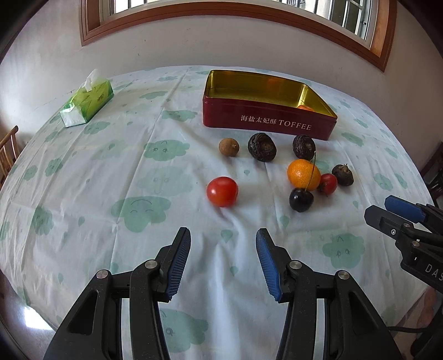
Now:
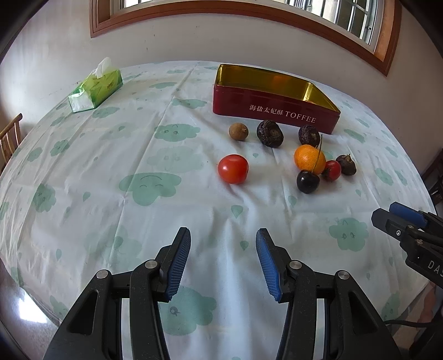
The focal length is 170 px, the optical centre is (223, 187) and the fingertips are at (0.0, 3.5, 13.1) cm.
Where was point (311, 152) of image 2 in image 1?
[304, 169]
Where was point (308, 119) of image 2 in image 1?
[303, 126]
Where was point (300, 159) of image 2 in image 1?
[293, 176]
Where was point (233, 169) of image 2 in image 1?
[221, 193]
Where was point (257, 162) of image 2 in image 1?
[248, 180]
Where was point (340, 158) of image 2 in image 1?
[336, 169]
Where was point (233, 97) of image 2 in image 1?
[223, 108]
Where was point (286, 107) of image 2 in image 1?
[279, 115]
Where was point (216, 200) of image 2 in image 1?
[206, 225]
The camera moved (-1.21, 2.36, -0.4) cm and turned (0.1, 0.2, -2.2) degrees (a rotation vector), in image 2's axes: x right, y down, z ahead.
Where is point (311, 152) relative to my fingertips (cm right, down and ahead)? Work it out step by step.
Match in image 1: (304, 169)
Lens distortion: too large to triangulate
Depth by eye: about 17.6 cm
Right of the camera: about 10.2 cm
Down from the camera: about -4.0 cm
From the fingertips = (right, down, depth) - fingertips = (10.2, -4.0, 17.6) - (0.0, 3.5, 13.1) = (10.2, -7.5, 4.5) cm
Would the fingertips close on that exact spot? no
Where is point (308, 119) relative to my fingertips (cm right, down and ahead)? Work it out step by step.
Match in image 1: (303, 126)
Lens distortion: too large to triangulate
Depth by eye: about 25.4 cm
Right of the camera: about 15.0 cm
Down from the camera: about -11.9 cm
From the fingertips = (right, down, depth) - fingertips = (15.0, -11.9, 25.4) - (0.0, 3.5, 13.1) = (15.0, -15.4, 12.3) cm
Would the fingertips close on that exact spot? no
